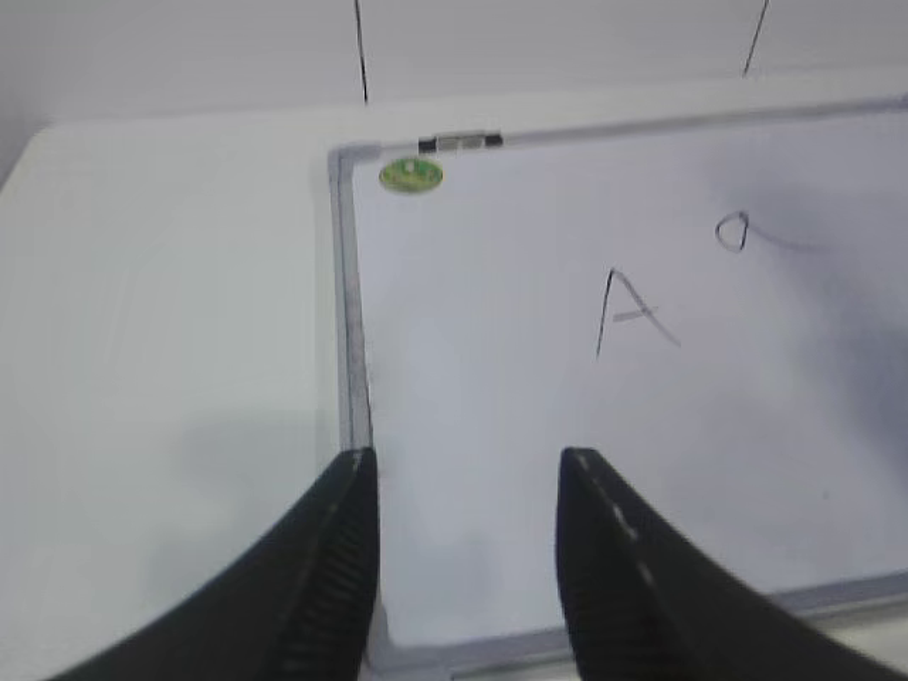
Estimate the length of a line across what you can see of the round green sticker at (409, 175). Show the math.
Real size ≈ 5.4 cm
Endpoints: (380, 175), (443, 175)
Apparent size = 443 - 380 = 63 px
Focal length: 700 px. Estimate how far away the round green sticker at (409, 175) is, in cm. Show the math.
Distance from the camera = focal length × real size / apparent size = 700 × 5.4 / 63 = 60.0 cm
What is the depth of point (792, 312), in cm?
47.5
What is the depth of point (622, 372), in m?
0.437
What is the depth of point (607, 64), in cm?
70.5
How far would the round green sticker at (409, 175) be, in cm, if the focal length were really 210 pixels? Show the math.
Distance from the camera = focal length × real size / apparent size = 210 × 5.4 / 63 = 18.0 cm
